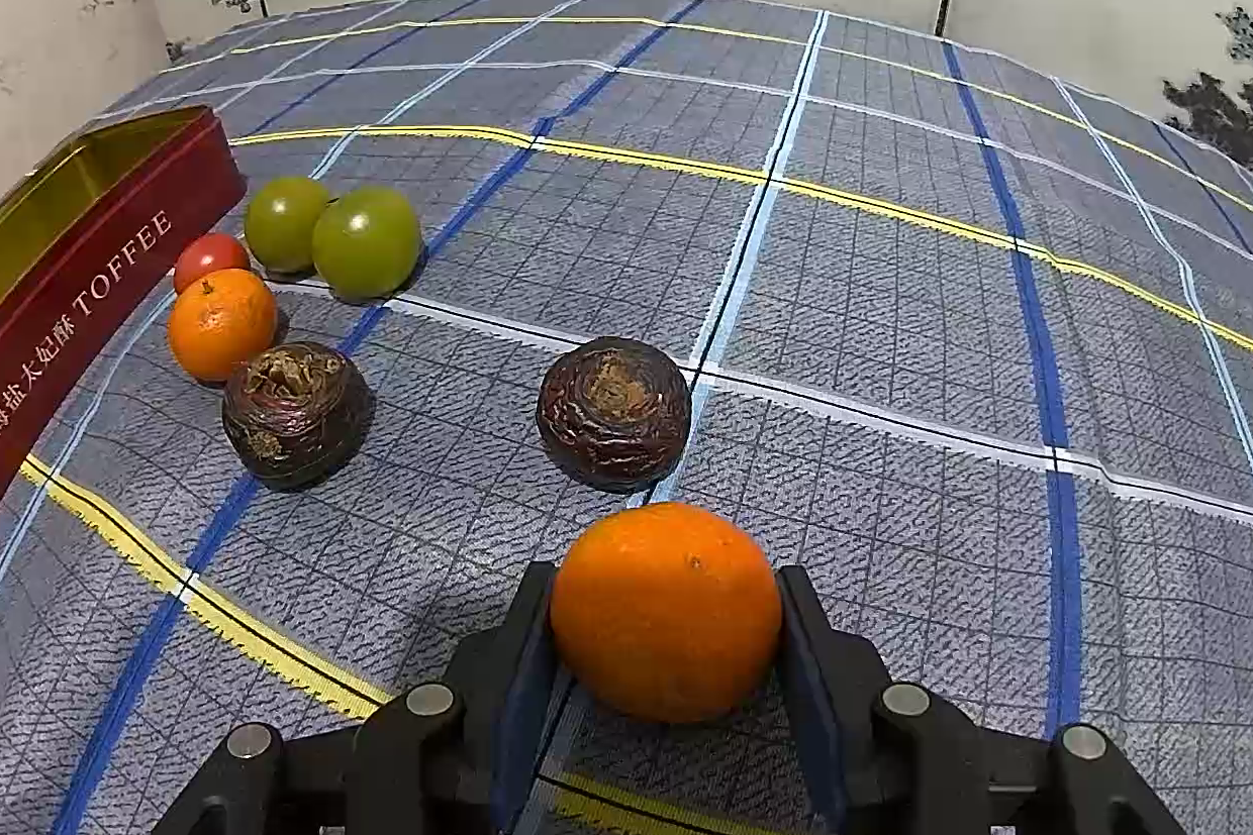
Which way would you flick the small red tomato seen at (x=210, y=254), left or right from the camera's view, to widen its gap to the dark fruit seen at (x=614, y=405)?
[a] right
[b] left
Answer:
b
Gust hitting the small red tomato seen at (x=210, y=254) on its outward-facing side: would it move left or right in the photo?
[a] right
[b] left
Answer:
a
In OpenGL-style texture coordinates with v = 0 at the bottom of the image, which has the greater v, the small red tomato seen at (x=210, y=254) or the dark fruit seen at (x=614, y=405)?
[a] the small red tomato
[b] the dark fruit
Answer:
a
